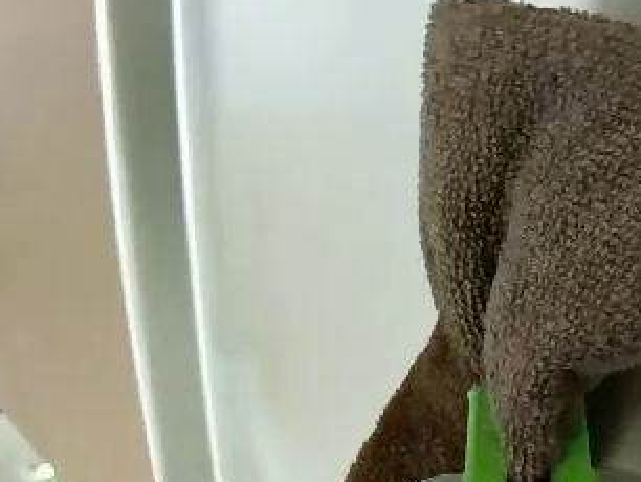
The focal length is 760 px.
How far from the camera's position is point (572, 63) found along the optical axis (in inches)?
4.88

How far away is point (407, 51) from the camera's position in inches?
7.90

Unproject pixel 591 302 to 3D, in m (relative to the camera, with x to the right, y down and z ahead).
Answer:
(0.043, 0.010, 0.117)

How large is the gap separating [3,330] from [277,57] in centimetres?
44.4

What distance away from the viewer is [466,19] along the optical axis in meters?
0.14

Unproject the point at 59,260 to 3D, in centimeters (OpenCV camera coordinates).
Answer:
(-15.6, 1.3, 43.9)

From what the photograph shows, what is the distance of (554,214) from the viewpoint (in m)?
0.12

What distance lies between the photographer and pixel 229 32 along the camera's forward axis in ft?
0.84

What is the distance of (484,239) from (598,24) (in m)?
0.04

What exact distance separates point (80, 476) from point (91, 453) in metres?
0.05

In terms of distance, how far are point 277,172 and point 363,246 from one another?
1.69 inches

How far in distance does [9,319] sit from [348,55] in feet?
1.45

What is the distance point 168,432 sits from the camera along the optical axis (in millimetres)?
338

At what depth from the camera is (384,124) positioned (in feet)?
0.70

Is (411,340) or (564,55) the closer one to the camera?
(564,55)

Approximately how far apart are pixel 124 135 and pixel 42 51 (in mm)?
132

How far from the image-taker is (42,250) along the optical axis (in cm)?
45.6

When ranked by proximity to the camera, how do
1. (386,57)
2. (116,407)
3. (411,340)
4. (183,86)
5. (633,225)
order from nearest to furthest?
1. (633,225)
2. (386,57)
3. (411,340)
4. (183,86)
5. (116,407)

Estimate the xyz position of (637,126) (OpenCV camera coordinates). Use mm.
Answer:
(51, -18, 115)

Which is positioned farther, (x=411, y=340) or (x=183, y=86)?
(x=183, y=86)

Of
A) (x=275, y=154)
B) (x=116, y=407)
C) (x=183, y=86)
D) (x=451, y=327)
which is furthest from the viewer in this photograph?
(x=116, y=407)

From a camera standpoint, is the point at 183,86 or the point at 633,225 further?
the point at 183,86

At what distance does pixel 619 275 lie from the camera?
0.376 ft
